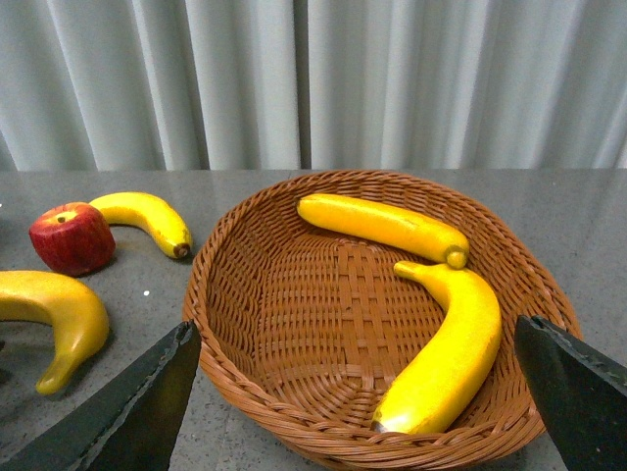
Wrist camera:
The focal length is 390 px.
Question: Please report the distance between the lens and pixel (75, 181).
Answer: The z-distance from the camera to pixel (75, 181) is 625 millimeters.

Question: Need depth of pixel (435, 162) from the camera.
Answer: The camera depth at pixel (435, 162) is 677 millimeters.

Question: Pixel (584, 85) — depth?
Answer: Pixel (584, 85) has a depth from the camera of 612 millimeters.

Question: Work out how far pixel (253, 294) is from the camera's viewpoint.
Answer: From the viewpoint of this photo, pixel (253, 294) is 334 millimeters away.

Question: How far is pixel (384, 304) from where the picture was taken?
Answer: From where the picture was taken, pixel (384, 304) is about 332 millimeters away.

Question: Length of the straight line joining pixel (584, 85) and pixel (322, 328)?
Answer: Measured in 3D, the distance from pixel (584, 85) to pixel (322, 328) is 607 millimeters.

